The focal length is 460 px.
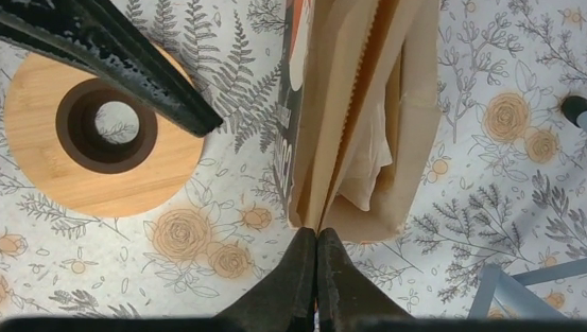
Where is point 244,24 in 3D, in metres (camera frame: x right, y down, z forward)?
(-0.033, -0.097, 0.321)

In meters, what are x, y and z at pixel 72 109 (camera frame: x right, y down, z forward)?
(-0.138, -0.035, 0.296)

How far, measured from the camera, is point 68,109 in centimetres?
29.4

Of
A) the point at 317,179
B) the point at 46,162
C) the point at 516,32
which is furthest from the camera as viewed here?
the point at 516,32

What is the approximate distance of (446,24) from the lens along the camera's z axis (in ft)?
1.102

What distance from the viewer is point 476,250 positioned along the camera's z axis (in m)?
0.373

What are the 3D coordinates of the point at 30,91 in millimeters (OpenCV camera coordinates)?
(-160, -45, 290)

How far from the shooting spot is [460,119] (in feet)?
1.148

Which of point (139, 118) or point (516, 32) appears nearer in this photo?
point (139, 118)

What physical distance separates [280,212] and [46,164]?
159 millimetres

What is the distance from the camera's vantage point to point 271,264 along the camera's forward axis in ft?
1.163

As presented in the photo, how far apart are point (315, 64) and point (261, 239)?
0.769 ft

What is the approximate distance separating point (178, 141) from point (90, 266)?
4.74 inches

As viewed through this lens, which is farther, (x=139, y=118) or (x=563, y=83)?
(x=563, y=83)

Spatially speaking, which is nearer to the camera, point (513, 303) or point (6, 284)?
point (513, 303)

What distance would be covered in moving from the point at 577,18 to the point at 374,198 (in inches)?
10.16

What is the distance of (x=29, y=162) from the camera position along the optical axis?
0.297 metres

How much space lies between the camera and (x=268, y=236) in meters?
0.350

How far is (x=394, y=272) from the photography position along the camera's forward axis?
36.8cm

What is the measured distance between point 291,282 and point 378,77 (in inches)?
2.62

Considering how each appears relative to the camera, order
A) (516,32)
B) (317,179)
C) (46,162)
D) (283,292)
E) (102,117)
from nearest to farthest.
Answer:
1. (283,292)
2. (317,179)
3. (46,162)
4. (102,117)
5. (516,32)

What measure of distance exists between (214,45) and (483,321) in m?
0.311

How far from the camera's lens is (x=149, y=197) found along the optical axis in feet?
1.014
